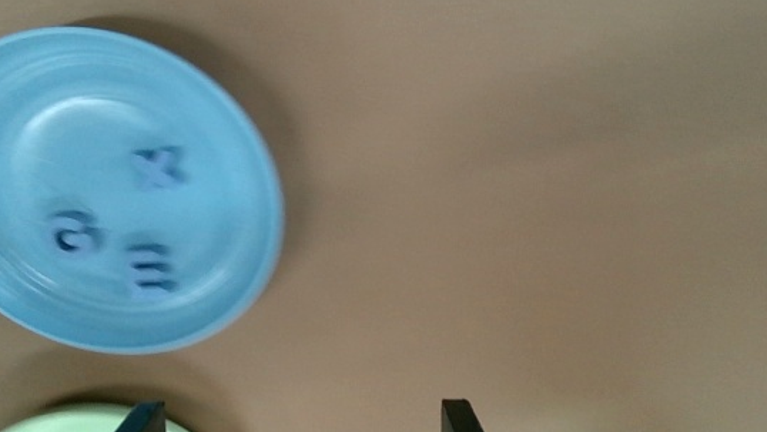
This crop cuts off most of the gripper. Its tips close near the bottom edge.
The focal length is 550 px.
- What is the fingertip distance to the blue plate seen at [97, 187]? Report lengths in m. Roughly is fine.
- About 0.22m straight-line.
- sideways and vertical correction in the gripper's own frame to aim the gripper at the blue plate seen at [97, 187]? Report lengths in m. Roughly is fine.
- Move 0.13m left and 0.06m up.
